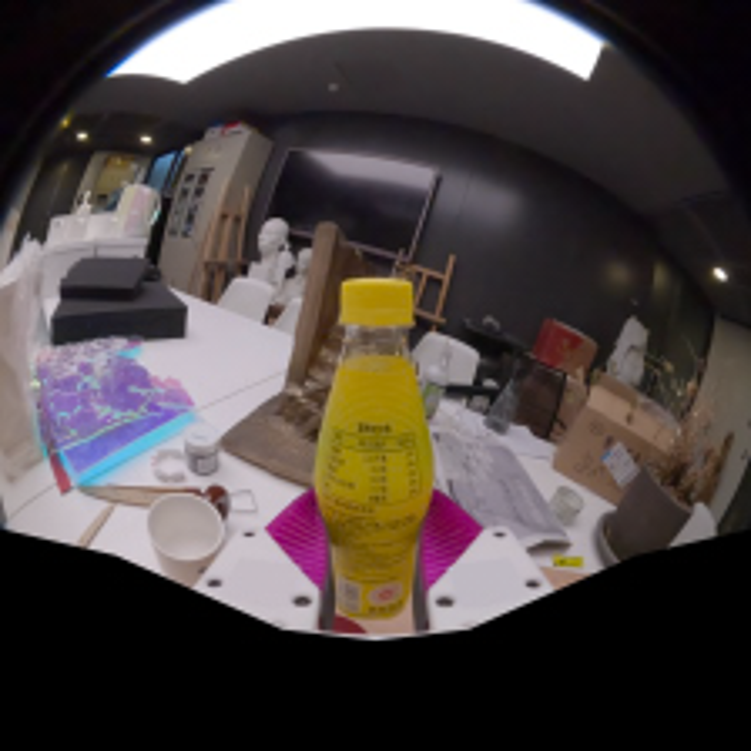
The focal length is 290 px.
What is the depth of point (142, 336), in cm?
66.0
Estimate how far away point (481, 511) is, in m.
0.477
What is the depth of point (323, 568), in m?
0.080
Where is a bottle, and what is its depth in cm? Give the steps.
Pixel: (373, 457)
Edges: (320, 449), (430, 449)
Size in the image = 430 - 320 = 110 px
True size: about 4.4 cm
Depth = focal length * true size / size in the image = 290 * 4.4 / 110 = 11.6 cm
